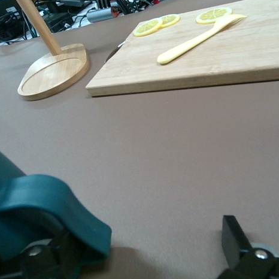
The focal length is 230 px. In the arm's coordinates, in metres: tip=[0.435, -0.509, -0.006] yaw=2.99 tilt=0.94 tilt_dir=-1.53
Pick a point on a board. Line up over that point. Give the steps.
Board: pixel (258, 41)
Spot straight below the gripper: (156, 229)
Gap right in the image ~ 0.132 m
Gap up in the image ~ 0.214 m
Image right, in the arm's axes = (cos(yaw), sin(yaw)) = (cos(2.99), sin(2.99)) = (-0.989, 0.151)
Image up, in the arm's axes = (-sin(yaw), cos(yaw)) = (-0.151, -0.989)
Move = gap right * image right + gap up * image up = 0.132 * (-0.989, 0.151) + 0.214 * (-0.151, -0.989) = (-0.163, -0.192) m
New position = tip + move = (0.435, -0.509) + (-0.163, -0.192) = (0.272, -0.701) m
Length of the move = sqrt((-0.163)**2 + (-0.192)**2) = 0.252 m
Lined up to begin with (within 0.02 m)? 0.252 >= 0.02, so no
